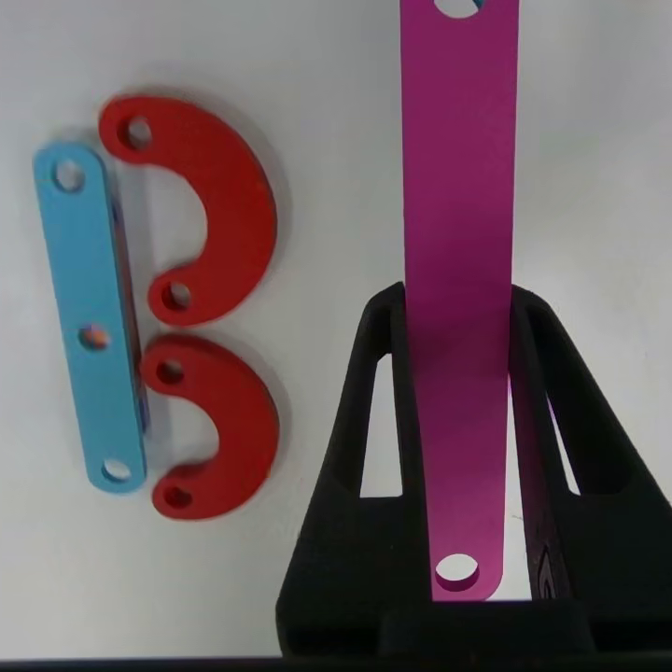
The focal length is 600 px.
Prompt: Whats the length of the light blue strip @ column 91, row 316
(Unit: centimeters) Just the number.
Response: 12.0

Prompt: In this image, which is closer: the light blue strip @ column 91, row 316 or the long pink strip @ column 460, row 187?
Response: long pink strip

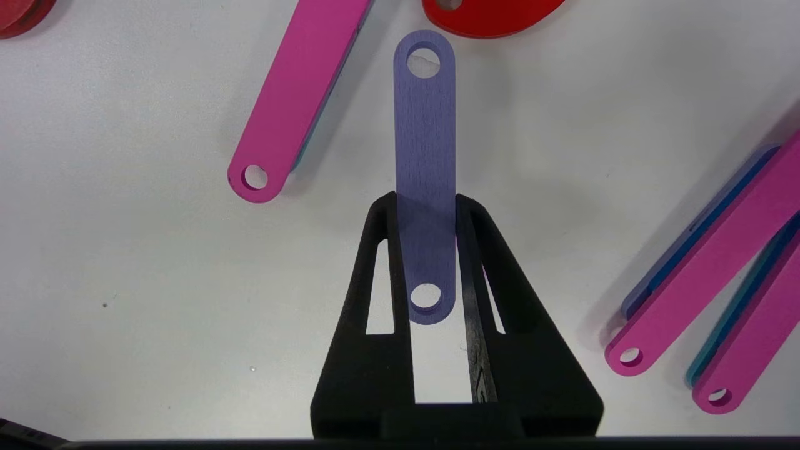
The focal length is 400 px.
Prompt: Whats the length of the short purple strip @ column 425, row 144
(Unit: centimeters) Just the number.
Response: 9.1

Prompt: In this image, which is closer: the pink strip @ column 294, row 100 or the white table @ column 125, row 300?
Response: pink strip

